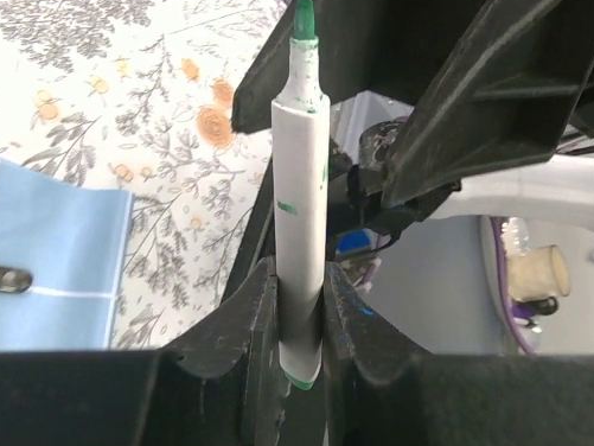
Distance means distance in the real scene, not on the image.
- What's the length of the vector from the spot at column 474, row 7 to the spot at column 52, row 240?
- I'd say 10.2 inches.
- Which lies at a shorter distance from the camera: the spot at column 537, row 174 or the spot at column 289, row 173?
- It's the spot at column 289, row 173.
- Tell me: the spot at column 38, row 118 or the spot at column 242, row 64, which is nearer the camera?
- The nearer one is the spot at column 38, row 118.
